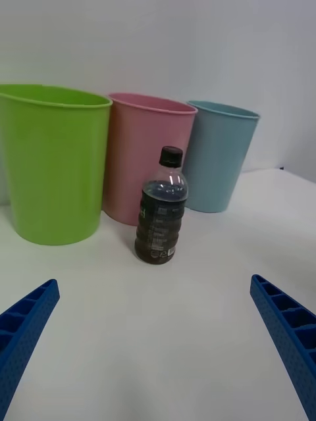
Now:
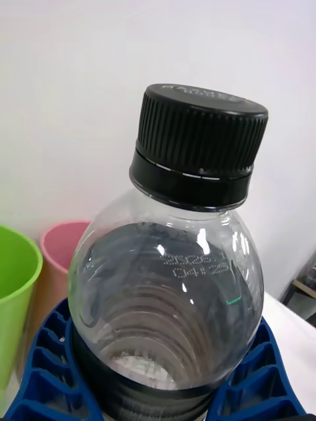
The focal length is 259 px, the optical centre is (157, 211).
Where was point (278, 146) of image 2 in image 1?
[305, 14]
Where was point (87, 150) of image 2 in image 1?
[127, 28]
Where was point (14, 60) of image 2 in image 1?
out of view
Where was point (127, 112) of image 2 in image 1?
out of view
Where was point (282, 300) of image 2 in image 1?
out of view
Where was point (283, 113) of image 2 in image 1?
out of view
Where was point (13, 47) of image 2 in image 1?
out of view
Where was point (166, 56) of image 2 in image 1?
out of view
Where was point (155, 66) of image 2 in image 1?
out of view
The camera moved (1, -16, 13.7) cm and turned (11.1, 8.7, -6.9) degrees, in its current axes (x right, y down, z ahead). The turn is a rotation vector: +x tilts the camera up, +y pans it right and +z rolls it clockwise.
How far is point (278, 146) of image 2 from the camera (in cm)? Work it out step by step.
In image 1: (305, 14)
Lens distortion: small
Corrected for the turn = (305, 14) rotated by (-11.1, -8.7, 6.9) degrees = (260, 107)
Parallax in y = 107 - 146 = -39 px
Pixels from centre = 107 - 211 = -104 px
Depth = (focal length * move down - pixels from centre * move ahead) / parallax = (259 * (-16) - (-104) * 13.7) / (-39) = (-4144 - (-1424.8)) / (-39) = -2719.2 / (-39) = 69.7 cm
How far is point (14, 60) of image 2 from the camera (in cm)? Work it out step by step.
In image 1: out of view, so can't triangulate
Estimated depth ≈ 28.5 cm
